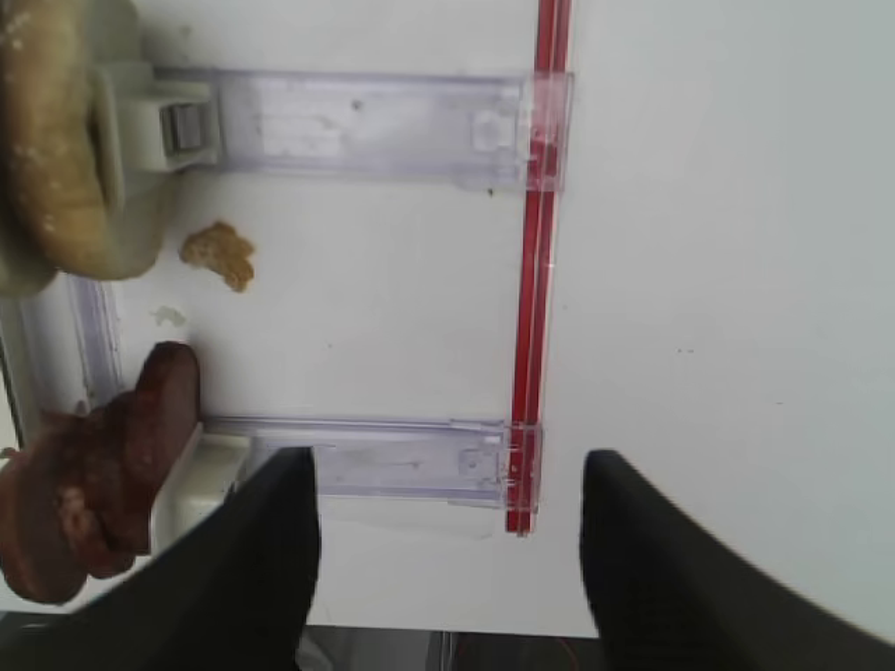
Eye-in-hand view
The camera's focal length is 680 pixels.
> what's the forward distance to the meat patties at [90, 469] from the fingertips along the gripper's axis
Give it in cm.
9.0 centimetres
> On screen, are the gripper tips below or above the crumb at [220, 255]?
below
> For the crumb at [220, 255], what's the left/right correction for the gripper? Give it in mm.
82 millimetres left
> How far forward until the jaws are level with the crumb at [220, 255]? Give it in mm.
139 millimetres
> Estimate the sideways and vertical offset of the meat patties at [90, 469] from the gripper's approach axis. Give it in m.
0.116 metres left / 0.053 metres down
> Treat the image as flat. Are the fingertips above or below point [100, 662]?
above
